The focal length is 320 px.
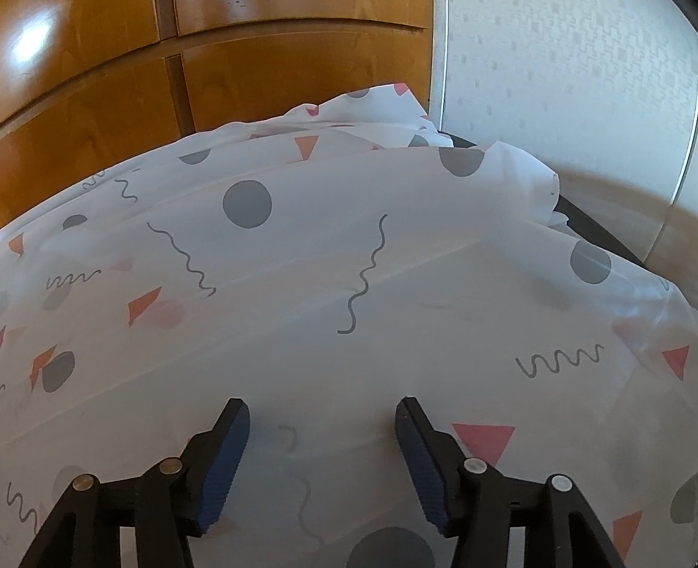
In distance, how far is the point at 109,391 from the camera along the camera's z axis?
0.115m

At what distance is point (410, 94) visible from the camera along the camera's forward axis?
31.0cm

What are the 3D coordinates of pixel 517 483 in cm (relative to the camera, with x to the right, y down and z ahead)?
(4.8, 5.3, 6.5)

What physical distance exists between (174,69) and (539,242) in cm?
41.3

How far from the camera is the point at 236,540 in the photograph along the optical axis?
77 mm

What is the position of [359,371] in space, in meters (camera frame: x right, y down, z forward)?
(0.005, 0.038, 0.132)

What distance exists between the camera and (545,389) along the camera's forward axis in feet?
0.408

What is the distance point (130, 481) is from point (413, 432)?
89 millimetres

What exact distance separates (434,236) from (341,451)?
137mm

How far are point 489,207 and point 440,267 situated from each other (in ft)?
0.182

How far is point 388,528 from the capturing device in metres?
0.084

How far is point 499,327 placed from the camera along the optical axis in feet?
0.496

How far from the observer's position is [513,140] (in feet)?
1.232

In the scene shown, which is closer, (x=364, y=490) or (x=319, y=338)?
(x=364, y=490)

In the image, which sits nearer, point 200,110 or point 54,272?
point 54,272

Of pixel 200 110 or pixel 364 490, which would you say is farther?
pixel 200 110

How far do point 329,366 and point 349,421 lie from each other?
0.027 m

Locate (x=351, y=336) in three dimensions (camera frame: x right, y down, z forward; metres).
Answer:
(0.001, 0.024, 0.145)

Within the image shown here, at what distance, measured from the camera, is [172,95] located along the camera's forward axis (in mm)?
291

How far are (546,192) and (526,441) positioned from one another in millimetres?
168

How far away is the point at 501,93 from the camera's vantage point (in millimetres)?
356

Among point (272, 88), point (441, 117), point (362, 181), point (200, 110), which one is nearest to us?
point (362, 181)

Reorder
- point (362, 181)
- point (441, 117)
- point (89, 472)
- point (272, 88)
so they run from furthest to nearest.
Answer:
1. point (441, 117)
2. point (272, 88)
3. point (362, 181)
4. point (89, 472)
